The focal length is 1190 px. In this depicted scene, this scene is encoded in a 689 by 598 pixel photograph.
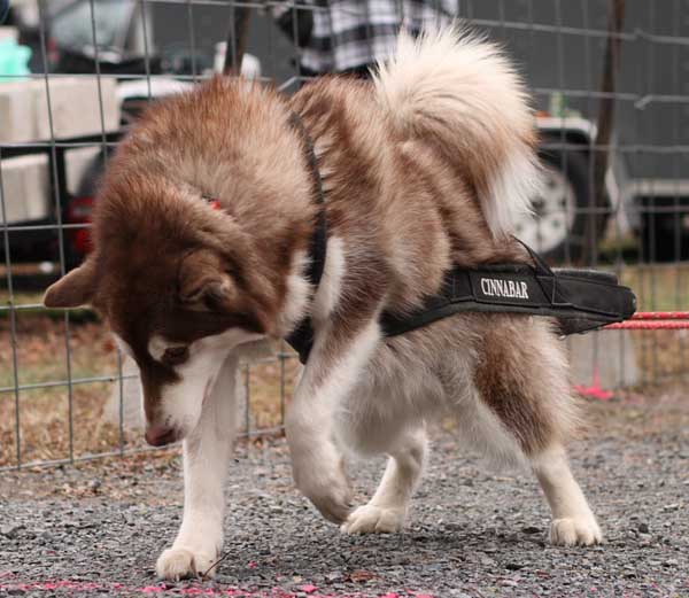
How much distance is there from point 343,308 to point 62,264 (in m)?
1.82

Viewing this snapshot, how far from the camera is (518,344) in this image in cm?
310

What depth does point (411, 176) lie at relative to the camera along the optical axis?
2.96m

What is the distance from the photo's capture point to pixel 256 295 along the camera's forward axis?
2.47 meters

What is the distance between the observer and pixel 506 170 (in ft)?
10.3

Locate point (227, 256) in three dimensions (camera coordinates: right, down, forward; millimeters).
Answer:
(-240, -88, 2445)

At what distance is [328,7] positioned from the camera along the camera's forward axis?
502 centimetres

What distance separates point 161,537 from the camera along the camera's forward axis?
3209 mm

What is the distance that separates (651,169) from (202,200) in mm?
5103

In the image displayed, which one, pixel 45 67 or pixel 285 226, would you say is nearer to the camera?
pixel 285 226

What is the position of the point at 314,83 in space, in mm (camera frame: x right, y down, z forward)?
(-79, -563, 3090)

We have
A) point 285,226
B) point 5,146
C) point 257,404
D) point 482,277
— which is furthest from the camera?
point 257,404

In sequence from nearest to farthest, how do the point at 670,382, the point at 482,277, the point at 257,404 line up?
1. the point at 482,277
2. the point at 257,404
3. the point at 670,382

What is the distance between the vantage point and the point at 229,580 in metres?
2.64

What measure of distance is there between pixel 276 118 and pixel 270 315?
0.50 metres

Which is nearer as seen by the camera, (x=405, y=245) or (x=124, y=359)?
(x=405, y=245)

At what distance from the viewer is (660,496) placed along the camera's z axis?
3.78m

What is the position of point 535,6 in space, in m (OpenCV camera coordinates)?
(1.15, -1.75, 7.10)

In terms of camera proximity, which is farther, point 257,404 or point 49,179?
point 49,179

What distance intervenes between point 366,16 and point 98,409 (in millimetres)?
2006

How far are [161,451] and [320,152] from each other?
6.57 ft

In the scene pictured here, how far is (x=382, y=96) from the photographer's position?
3.21 metres

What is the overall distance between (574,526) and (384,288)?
32.6 inches
